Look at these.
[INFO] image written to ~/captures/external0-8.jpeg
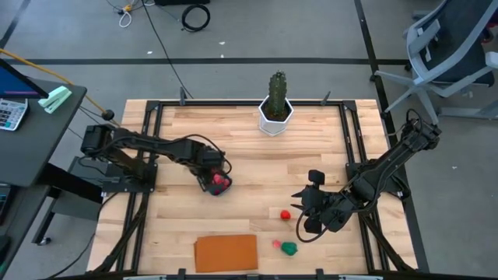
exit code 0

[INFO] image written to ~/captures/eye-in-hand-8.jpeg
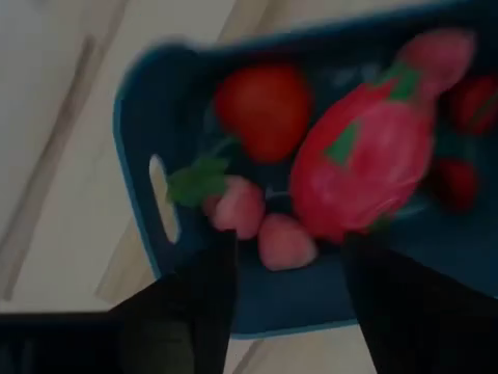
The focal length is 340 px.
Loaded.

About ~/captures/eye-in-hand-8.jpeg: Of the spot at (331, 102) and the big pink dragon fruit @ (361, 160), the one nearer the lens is the big pink dragon fruit @ (361, 160).
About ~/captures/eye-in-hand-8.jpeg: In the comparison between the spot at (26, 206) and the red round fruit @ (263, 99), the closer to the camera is the red round fruit @ (263, 99).
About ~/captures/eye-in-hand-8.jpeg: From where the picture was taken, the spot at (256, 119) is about 12.7 cm away.
